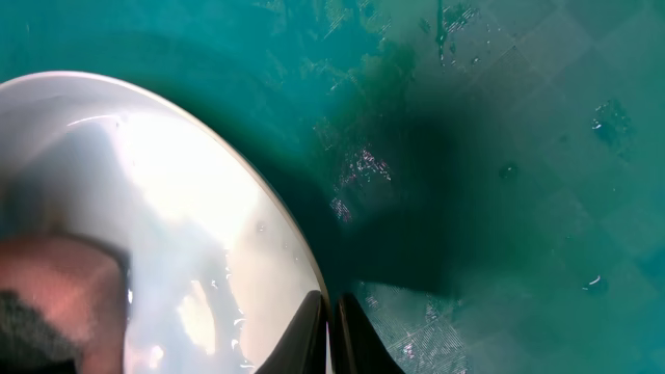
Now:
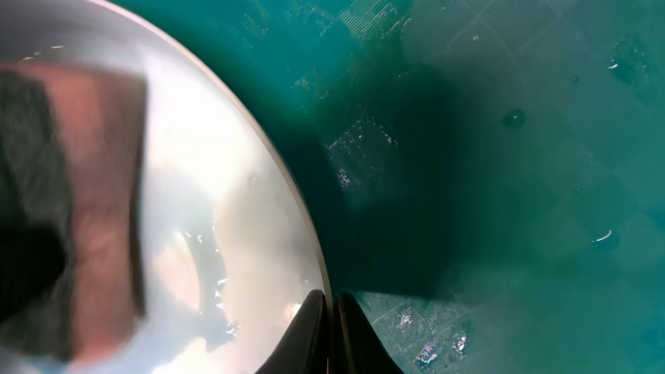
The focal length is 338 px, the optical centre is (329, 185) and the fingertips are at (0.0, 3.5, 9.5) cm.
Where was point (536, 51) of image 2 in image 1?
[528, 111]
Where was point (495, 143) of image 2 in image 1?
[491, 191]
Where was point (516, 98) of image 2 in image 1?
[510, 152]
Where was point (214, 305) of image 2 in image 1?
[229, 345]
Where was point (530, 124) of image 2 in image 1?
[523, 176]
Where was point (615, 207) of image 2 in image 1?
[603, 254]
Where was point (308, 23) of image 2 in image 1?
[320, 78]
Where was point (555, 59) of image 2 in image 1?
[545, 119]
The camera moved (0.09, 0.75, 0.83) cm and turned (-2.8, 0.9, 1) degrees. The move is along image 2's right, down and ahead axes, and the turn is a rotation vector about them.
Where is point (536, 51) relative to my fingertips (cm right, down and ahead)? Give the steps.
In image 1: (528, 111)
Lens distortion: small
With the camera's turn undone = (528, 111) rotated by (2.8, -0.9, -1) degrees = (522, 91)
Disparity in y = 91 - 51 = 40 px
Pixels from centre = 91 - 185 = -94 px
Depth = (focal length · move down - pixels from centre · move ahead) / disparity = (338 · 0.75 - (-94) · 0.83) / 40 = (253.5 - (-78.02)) / 40 = 331.52 / 40 = 8.3 cm
Right of the camera = (x - centre x) · depth / focal length = (536 - 329) · 8.3 / 338 = 5.1 cm
Down from the camera = (y - centre y) · depth / focal length = (51 - 185) · 8.3 / 338 = -3.3 cm
From the fingertips = (right, down, depth) - fingertips = (5.1, -3.3, 8.3) - (0.0, 3.5, 9.5) = (5.1, -6.8, -1.2) cm
Between the fingers? no
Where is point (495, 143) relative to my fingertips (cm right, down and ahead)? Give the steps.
In image 1: (491, 191)
Lens distortion: small
With the camera's turn undone = (491, 191) rotated by (2.8, -0.9, -1) degrees = (485, 172)
Disparity in y = 172 - 143 = 29 px
Pixels from centre = 172 - 185 = -13 px
Depth = (focal length · move down - pixels from centre · move ahead) / disparity = (338 · 0.75 - (-13) · 0.83) / 29 = (253.5 - (-10.79)) / 29 = 264.29 / 29 = 9.1 cm
Right of the camera = (x - centre x) · depth / focal length = (495 - 329) · 9.1 / 338 = 4.5 cm
Down from the camera = (y - centre y) · depth / focal length = (143 - 185) · 9.1 / 338 = -1.1 cm
From the fingertips = (right, down, depth) - fingertips = (4.5, -1.1, 9.1) - (0.0, 3.5, 9.5) = (4.5, -4.6, -0.4) cm
Between the fingers? no
